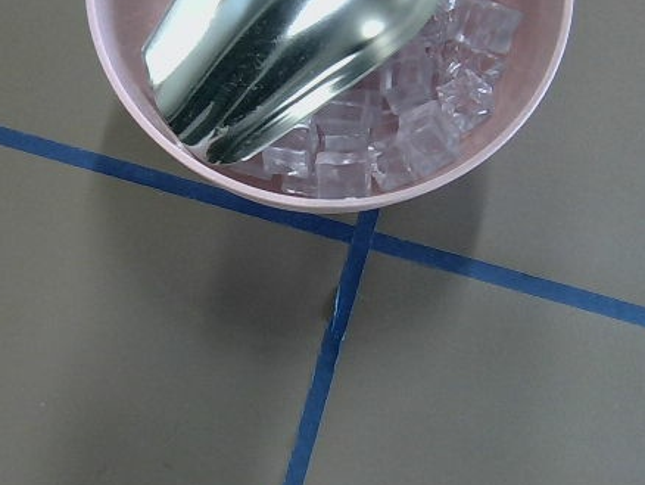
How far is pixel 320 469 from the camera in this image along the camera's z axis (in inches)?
13.35

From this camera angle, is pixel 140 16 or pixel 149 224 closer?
pixel 140 16

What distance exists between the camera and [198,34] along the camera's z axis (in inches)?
11.95

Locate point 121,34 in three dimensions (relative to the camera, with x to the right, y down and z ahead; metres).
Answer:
(-0.088, -0.091, 0.298)

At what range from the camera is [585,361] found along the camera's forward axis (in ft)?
1.170

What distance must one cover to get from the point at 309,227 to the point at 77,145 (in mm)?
134

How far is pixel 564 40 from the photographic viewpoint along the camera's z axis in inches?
11.15

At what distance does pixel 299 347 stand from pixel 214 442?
65 mm

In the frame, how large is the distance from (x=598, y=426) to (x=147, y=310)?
238 mm

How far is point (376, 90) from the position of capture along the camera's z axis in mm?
326

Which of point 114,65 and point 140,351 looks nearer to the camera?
point 114,65

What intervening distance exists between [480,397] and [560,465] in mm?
51

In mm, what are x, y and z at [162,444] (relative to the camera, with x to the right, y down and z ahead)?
(-81, 102, 337)

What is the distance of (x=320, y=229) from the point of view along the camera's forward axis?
363 millimetres

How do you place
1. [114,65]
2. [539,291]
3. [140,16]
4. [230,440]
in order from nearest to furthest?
[114,65], [140,16], [230,440], [539,291]

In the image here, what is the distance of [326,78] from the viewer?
303mm

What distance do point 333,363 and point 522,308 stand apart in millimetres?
102

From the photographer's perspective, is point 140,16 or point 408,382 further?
point 408,382

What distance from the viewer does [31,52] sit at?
0.373m

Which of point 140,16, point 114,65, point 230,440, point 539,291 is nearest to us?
point 114,65

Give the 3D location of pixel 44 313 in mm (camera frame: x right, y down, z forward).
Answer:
(-145, 37, 347)

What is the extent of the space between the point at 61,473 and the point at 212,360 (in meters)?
0.094

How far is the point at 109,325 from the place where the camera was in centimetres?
34.7
